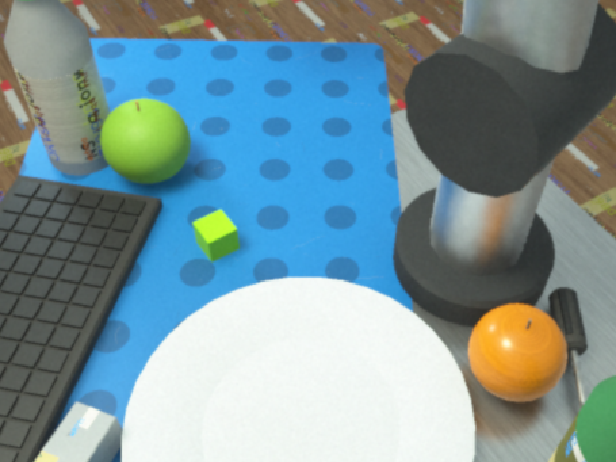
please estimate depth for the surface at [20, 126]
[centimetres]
197.9 centimetres
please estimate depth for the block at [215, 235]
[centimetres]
60.0 centimetres
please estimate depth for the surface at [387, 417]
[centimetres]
51.7 centimetres
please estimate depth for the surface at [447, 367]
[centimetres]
53.1 centimetres
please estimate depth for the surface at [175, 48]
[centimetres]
80.6 centimetres
